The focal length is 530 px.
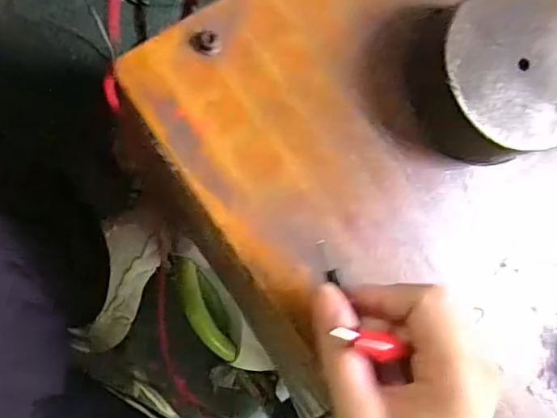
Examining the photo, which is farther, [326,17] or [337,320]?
[326,17]

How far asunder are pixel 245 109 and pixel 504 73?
136mm

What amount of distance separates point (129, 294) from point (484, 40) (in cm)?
55.2

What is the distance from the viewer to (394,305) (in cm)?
25.0

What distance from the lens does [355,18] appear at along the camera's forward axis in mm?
302

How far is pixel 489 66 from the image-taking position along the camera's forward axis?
0.286 meters

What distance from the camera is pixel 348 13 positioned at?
30.1 centimetres

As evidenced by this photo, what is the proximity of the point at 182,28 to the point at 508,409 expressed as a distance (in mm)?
280

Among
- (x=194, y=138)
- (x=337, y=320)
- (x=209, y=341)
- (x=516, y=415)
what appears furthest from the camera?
(x=209, y=341)

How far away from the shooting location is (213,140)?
11.03 inches

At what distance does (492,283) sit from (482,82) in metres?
0.114

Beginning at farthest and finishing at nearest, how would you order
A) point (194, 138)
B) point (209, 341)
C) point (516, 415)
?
point (209, 341)
point (516, 415)
point (194, 138)

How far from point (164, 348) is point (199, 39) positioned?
716 millimetres

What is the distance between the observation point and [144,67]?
0.882 ft

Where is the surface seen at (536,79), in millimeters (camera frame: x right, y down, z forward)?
(135, -68, 292)

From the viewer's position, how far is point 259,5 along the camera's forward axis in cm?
29.0

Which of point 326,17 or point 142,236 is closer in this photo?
point 326,17

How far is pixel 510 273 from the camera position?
32.0cm

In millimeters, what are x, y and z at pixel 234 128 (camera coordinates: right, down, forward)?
(-24, -43, 283)

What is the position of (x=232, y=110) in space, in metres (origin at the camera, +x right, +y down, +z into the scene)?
(-0.025, -0.053, 0.283)

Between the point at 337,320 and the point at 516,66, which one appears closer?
the point at 337,320

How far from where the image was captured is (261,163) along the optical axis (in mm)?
286

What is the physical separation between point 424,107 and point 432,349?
14.6cm
